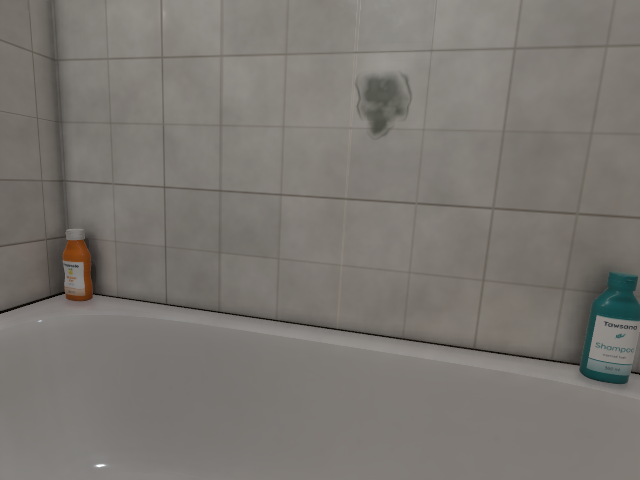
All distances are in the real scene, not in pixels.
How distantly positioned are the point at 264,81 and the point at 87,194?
0.558m

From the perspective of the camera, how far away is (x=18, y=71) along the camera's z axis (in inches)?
31.18

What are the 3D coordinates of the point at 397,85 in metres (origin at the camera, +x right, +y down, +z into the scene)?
(0.157, -0.313, 0.701)

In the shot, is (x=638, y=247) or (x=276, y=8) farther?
(x=276, y=8)

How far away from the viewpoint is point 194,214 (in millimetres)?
847

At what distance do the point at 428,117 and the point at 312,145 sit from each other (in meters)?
0.246

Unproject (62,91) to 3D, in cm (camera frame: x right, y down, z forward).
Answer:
(-65.4, -37.7, 87.9)

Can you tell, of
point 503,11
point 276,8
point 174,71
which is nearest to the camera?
point 503,11

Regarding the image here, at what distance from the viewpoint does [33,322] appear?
2.567 ft

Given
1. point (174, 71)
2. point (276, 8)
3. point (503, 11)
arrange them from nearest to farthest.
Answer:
1. point (503, 11)
2. point (276, 8)
3. point (174, 71)

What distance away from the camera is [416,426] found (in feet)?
2.377

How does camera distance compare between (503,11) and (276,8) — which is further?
(276,8)

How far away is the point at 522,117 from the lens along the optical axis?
66.1 cm

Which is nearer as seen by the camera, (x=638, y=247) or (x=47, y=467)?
(x=638, y=247)

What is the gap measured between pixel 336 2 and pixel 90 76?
2.047 feet

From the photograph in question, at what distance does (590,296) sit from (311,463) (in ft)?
2.233

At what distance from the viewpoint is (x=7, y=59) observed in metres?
0.768

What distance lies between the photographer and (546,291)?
0.696 m

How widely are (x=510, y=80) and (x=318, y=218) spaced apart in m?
0.461

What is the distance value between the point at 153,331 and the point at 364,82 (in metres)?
0.746

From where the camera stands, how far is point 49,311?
826 mm

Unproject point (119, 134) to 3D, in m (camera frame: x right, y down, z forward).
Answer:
(-0.498, -0.262, 0.861)

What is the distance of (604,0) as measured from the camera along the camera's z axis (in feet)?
1.992
